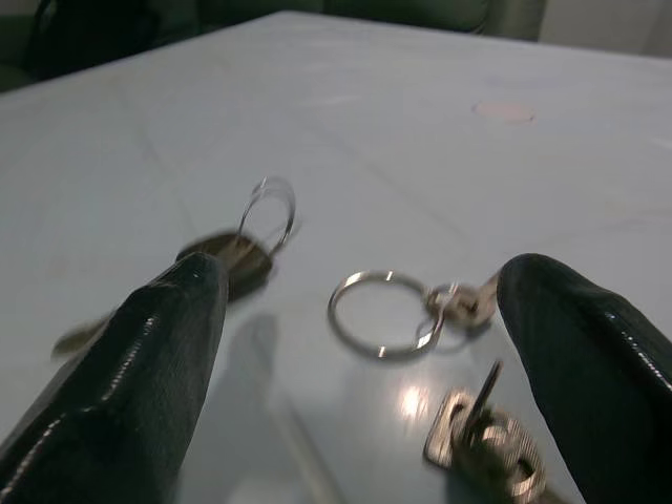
[request] I'd like the distance from the camera to the spot at pixel x=561, y=361. Answer in a sentence.
[reply] The spot at pixel x=561, y=361 lies at roughly 7.7 centimeters from the camera.
[request] Find the depth of the spot at pixel x=170, y=291. Answer in a sentence.
[reply] The spot at pixel x=170, y=291 appears at a camera distance of 7.6 centimeters.
[request] distance camera the spot at pixel x=453, y=477
Answer in a sentence.
[reply] From where the picture was taken, the spot at pixel x=453, y=477 is about 11.5 centimeters away.
[request] How far does the camera sit from the spot at pixel x=435, y=377? Answer in a sentence.
[reply] In camera coordinates, the spot at pixel x=435, y=377 has a depth of 14.2 centimeters.
[request] Is the spot at pixel x=284, y=288 farther from the camera than the spot at pixel x=255, y=437? Yes or no?
[reply] Yes
[request] Camera-to-spot at pixel x=222, y=392 range? Answer in a sentence.
[reply] The camera is separated from the spot at pixel x=222, y=392 by 13.4 centimeters.
[request] Compute the norm of the vector from the spot at pixel x=170, y=291 to the spot at pixel x=453, y=477. Answer in a sentence.
[reply] The distance from the spot at pixel x=170, y=291 to the spot at pixel x=453, y=477 is 9.1 centimeters.
